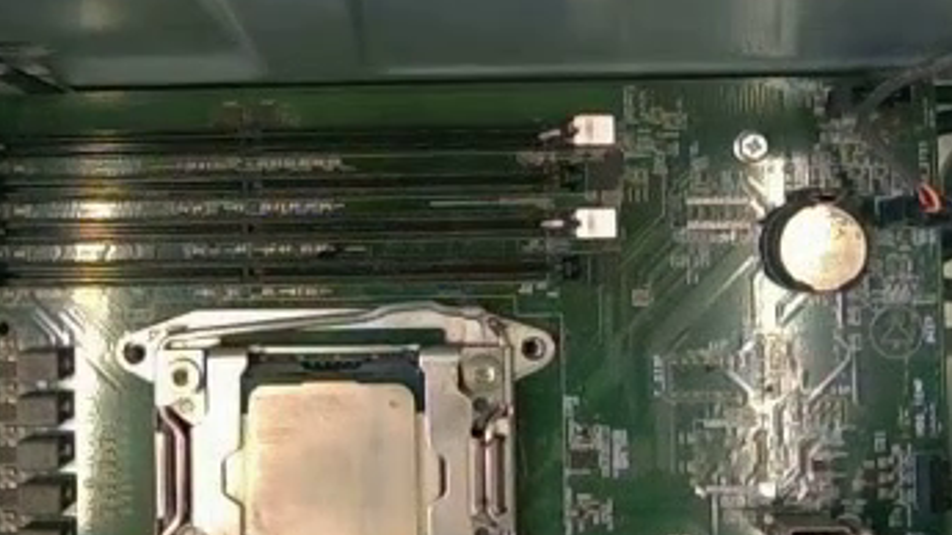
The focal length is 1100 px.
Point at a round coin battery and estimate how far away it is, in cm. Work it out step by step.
Location: (815, 244)
Endpoints: (760, 242), (870, 242)
Apparent span = 870 − 760 = 110 px
Physical span ≈ 2.4 cm
Depth = focal length × physical span ÷ apparent span = 1100 × 2.4 ÷ 110 = 24.0 cm
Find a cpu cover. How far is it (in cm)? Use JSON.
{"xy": [186, 461], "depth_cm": 25.5}
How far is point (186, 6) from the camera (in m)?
0.184
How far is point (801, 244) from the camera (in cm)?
25.0
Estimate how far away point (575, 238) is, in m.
0.247
